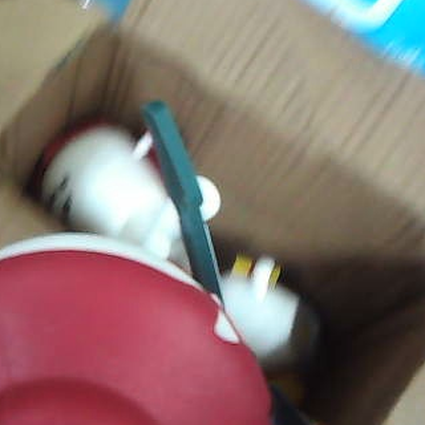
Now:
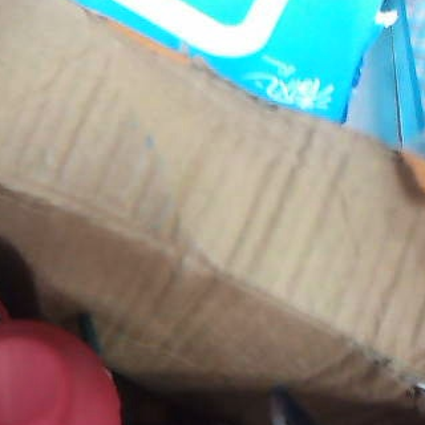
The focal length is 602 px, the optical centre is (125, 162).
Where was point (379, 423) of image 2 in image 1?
[420, 277]
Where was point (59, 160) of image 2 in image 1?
[239, 73]
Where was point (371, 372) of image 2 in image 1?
[421, 235]
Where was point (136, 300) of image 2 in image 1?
[266, 179]
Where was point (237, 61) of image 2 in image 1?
[363, 29]
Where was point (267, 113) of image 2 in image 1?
[378, 64]
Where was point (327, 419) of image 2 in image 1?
[383, 281]
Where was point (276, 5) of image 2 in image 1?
out of view
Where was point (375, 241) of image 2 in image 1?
out of view
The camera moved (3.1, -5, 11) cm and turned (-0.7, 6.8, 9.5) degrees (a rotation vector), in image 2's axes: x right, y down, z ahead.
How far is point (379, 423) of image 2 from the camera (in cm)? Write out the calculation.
In image 1: (420, 277)
Lens distortion: small
Corrected for the turn = (420, 277) rotated by (0.7, -6.8, -9.5) degrees = (349, 222)
Shift in y = 222 - 423 = -201 px
Pixels from centre = 222 - 162 = 60 px
Depth = (focal length · move down - pixels from centre · move ahead) / shift = (602 · (-5) - 60 · 11) / (-201) = (-3010 - 660) / (-201) = -3670 / (-201) = 18.3 cm
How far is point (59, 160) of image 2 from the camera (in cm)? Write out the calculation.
In image 1: (239, 73)
Lens distortion: small
Corrected for the turn = (239, 73) rotated by (0.7, -6.8, -9.5) degrees = (150, 55)
Shift in y = 55 - 160 = -105 px
Pixels from centre = 55 - 162 = -107 px
Depth = (focal length · move down - pixels from centre · move ahead) / shift = (602 · (-5) - (-107) · 11) / (-105) = (-3010 - (-1177)) / (-105) = -1833 / (-105) = 17.5 cm
